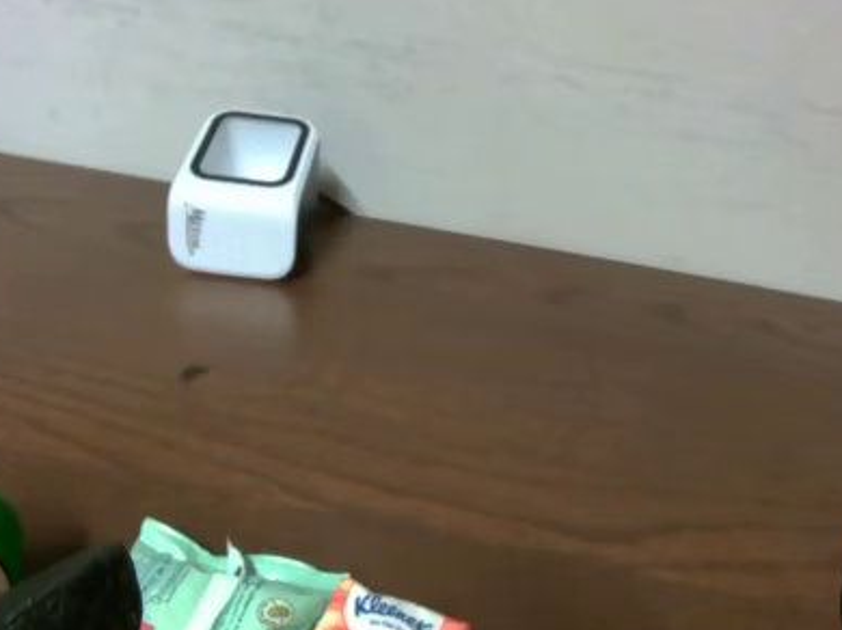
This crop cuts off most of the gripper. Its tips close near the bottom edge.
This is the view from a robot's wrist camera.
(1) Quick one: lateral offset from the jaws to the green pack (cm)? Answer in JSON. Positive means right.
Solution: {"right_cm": -8.5}
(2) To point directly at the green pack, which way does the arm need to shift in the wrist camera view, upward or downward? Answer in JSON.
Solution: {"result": "down"}
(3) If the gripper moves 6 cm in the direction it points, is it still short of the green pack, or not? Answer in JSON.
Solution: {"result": true}
